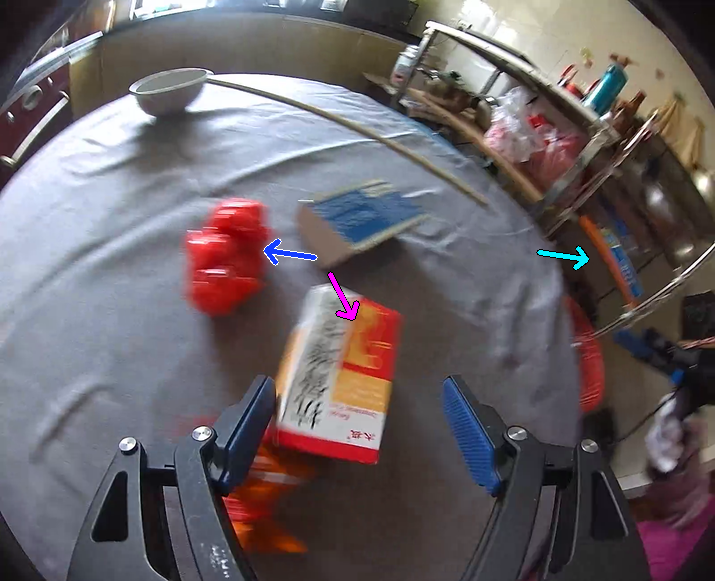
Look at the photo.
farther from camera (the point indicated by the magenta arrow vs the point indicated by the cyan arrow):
The point indicated by the cyan arrow.
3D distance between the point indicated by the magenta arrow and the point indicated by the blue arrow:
102mm.
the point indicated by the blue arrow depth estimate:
197mm.
